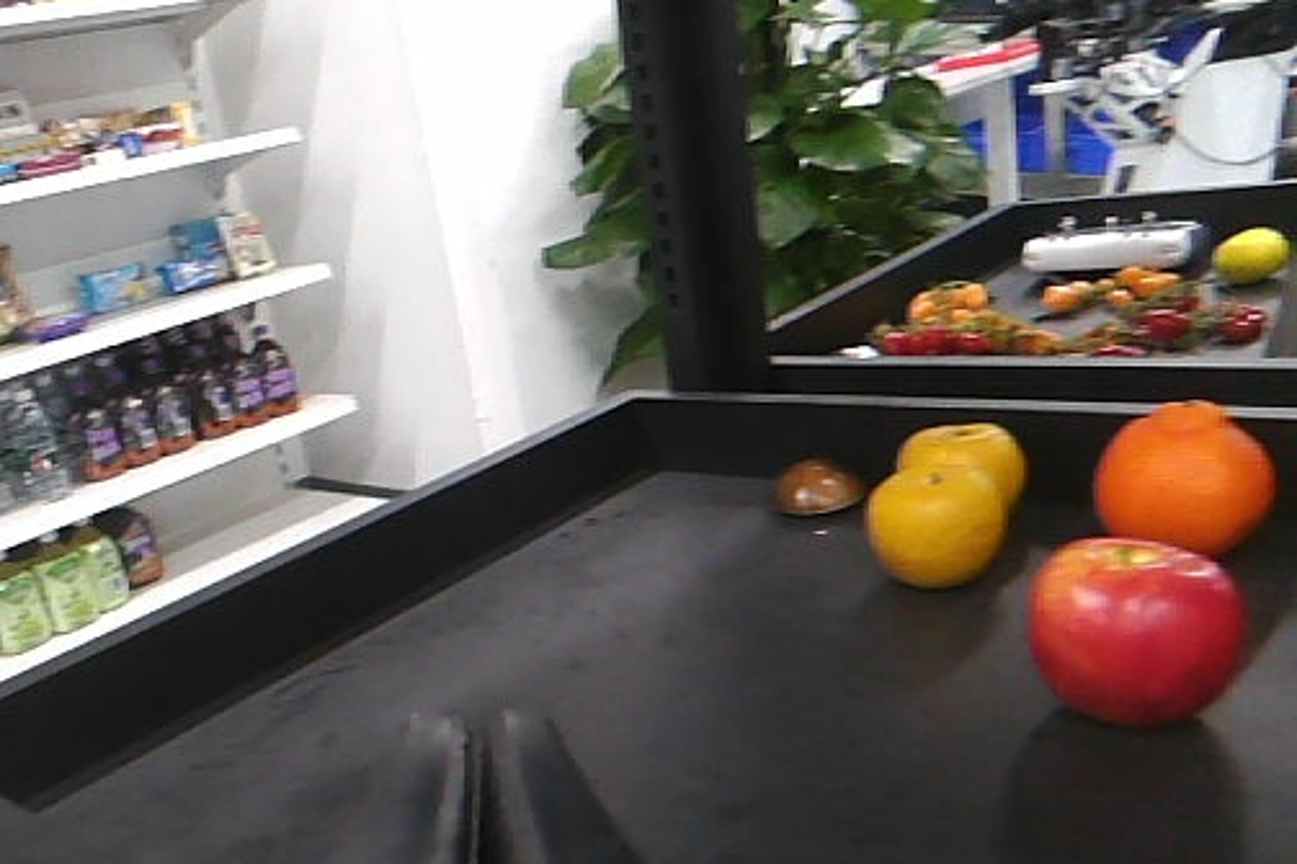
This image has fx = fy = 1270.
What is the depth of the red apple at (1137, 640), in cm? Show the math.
Physical size ≈ 9.2 cm
Edges: (1137, 540), (1137, 726)
Apparent size = 726 - 540 = 186 px
Depth = focal length · physical size / apparent size = 1270 · 9.2 / 186 = 62.8 cm
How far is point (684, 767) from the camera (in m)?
0.681
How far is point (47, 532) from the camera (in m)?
2.600
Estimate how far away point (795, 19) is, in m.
2.592
